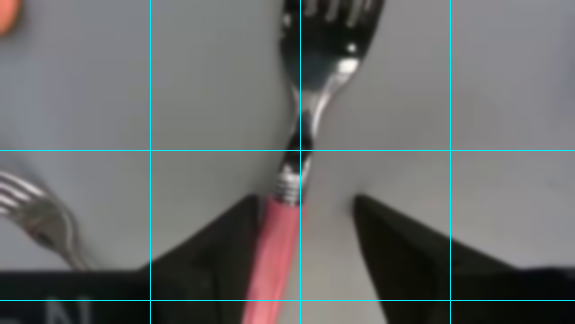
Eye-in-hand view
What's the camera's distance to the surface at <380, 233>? 89 mm
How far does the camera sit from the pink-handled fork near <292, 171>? 92 mm
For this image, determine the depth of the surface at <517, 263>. 113 mm
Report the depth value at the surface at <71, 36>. 82 mm
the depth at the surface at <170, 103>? 88 mm
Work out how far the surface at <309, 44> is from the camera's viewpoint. 81 mm
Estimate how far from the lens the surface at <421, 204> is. 101 mm
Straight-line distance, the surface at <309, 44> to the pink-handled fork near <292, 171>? 37 mm
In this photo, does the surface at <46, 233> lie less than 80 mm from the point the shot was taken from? no
